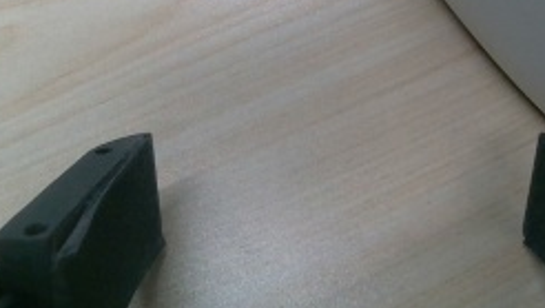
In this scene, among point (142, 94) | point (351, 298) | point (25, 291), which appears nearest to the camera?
point (25, 291)

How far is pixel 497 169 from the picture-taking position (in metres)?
0.114

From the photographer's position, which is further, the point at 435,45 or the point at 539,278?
the point at 435,45

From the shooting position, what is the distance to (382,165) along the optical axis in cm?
11.5

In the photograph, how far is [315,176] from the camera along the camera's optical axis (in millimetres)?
115

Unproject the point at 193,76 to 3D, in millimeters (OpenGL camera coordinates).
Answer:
(-21, 21, -127)

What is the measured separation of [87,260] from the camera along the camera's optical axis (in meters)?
0.067

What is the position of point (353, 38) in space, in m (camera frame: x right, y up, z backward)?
(0.023, 0.032, -0.132)

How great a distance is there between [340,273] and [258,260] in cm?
1.8

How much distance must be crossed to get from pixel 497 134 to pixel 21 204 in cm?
11.5

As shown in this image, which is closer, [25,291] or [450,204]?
[25,291]

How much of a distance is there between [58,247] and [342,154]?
7.1 cm

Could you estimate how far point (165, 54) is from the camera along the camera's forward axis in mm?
130

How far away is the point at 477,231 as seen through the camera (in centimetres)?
10.8

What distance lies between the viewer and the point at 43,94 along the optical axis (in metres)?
0.126

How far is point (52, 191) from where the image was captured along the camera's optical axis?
2.81 inches

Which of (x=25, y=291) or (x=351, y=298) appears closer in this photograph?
(x=25, y=291)

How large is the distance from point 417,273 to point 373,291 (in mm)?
11

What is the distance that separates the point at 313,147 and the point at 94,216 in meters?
0.061

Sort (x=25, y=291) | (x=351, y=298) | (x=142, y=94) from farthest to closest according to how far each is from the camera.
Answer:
(x=142, y=94), (x=351, y=298), (x=25, y=291)

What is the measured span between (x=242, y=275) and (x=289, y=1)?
0.258 ft

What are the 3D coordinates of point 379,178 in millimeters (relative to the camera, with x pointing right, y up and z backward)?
(26, -6, -114)

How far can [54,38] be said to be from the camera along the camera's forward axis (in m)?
0.134
